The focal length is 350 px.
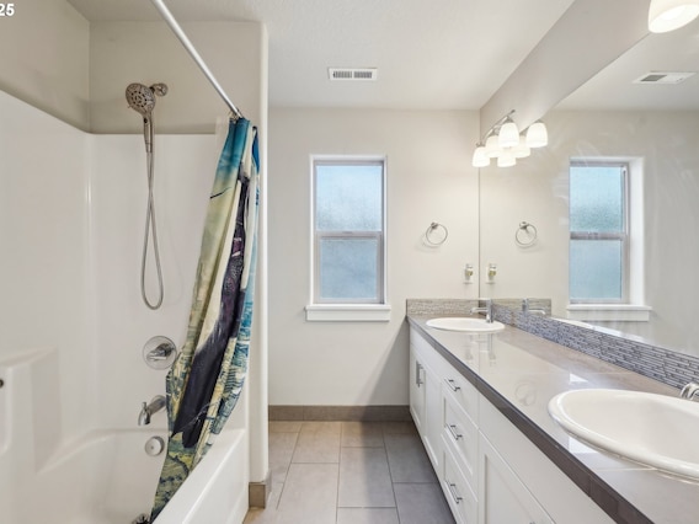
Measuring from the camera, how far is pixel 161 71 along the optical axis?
6.00ft

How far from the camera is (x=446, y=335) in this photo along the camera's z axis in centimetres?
204

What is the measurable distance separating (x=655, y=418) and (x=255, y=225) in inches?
62.8

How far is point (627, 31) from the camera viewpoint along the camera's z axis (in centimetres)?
141

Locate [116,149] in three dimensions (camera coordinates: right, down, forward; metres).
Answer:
(-1.17, -0.56, 1.76)

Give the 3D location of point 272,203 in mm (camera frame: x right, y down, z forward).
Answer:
(-603, -459, 2741)

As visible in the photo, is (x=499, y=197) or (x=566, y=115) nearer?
(x=566, y=115)

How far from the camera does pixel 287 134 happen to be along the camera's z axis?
2.76m

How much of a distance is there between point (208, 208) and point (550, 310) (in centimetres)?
189

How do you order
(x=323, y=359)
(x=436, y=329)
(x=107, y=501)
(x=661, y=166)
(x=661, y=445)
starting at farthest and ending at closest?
(x=323, y=359), (x=436, y=329), (x=107, y=501), (x=661, y=166), (x=661, y=445)

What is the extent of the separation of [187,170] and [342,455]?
1964 mm

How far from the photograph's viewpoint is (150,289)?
1762 millimetres

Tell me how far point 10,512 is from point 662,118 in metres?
2.75

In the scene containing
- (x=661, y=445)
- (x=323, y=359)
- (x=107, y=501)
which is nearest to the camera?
(x=661, y=445)

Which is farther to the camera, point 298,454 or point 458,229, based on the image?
point 458,229

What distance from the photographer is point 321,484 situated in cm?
199

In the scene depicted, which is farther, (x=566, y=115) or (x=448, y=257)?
(x=448, y=257)

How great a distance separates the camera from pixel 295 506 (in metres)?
1.82

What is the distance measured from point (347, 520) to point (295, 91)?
265cm

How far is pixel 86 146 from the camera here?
1735 mm

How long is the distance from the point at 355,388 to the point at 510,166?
201 cm

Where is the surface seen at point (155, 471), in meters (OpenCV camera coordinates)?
(-0.89, 0.96, 1.61)

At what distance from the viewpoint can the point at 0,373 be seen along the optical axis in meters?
1.28
